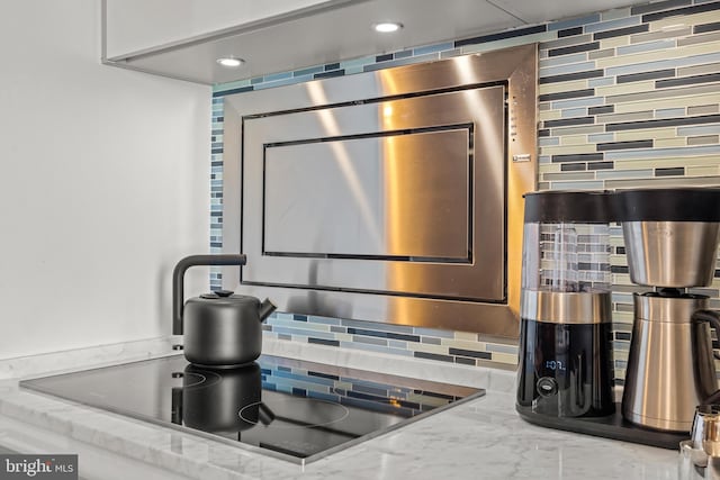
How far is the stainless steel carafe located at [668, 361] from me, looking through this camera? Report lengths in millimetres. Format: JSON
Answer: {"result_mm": 1577}
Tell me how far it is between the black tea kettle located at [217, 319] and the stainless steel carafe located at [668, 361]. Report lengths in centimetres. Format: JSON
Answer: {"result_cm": 87.3}
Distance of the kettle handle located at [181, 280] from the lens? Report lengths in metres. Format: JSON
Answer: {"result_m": 2.201}
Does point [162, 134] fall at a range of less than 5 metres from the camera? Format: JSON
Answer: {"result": true}
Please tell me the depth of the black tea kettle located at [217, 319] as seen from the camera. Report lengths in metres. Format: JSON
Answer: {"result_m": 2.034}
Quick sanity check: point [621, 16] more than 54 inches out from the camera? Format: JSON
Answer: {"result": true}
